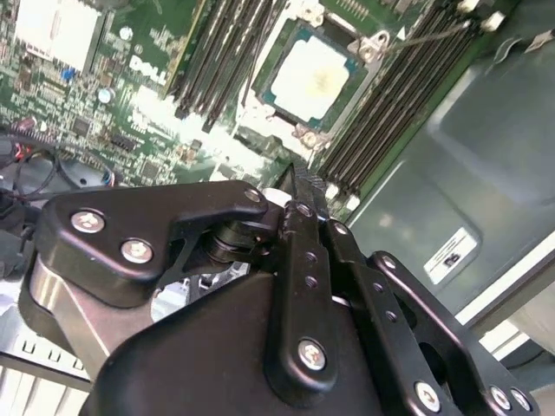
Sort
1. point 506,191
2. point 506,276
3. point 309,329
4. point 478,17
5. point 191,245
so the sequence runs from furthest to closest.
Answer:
point 478,17 → point 506,191 → point 506,276 → point 191,245 → point 309,329

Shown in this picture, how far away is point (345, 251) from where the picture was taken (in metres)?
0.119

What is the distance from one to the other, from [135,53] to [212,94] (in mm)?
59

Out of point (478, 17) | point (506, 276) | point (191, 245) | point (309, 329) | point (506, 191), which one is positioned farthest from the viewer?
point (478, 17)

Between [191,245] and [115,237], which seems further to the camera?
[191,245]

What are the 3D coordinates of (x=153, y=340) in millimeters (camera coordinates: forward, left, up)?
(61, 22, -24)

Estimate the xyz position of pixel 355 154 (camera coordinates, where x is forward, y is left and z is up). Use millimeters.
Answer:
(268, -62, 40)

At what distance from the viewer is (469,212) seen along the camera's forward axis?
18.3 centimetres

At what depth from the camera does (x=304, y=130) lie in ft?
0.843

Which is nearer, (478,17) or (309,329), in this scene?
(309,329)

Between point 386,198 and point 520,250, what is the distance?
0.130 m

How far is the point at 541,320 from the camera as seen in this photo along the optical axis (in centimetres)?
29.2

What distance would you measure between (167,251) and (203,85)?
0.193m

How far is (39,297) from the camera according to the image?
0.074m

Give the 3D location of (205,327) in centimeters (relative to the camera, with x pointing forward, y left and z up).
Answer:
(6.8, 1.4, -2.4)

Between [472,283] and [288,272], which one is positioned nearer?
[288,272]

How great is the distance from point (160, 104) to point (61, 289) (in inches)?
8.22

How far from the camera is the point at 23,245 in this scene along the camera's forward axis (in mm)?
220

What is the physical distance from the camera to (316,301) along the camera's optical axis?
80mm

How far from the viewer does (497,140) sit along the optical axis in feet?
0.621

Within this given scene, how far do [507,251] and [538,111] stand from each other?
0.268 ft

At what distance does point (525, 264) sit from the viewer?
13.3 cm

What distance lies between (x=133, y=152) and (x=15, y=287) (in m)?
0.124
